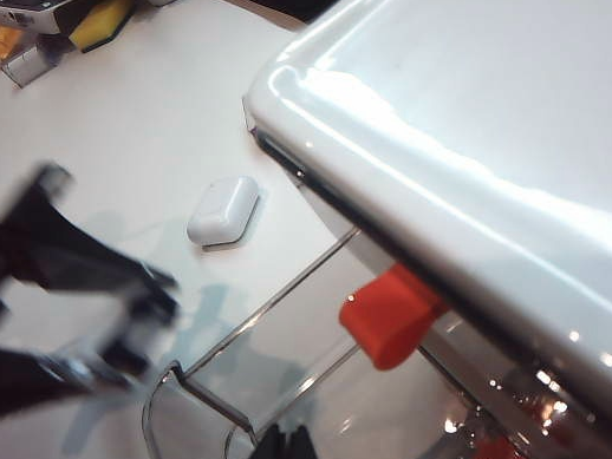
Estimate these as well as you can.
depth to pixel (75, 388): 0.23 meters
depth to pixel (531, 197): 0.08 meters
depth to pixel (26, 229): 0.26 meters
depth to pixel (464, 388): 0.22 meters
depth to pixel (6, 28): 1.08 meters
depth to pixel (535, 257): 0.07 meters
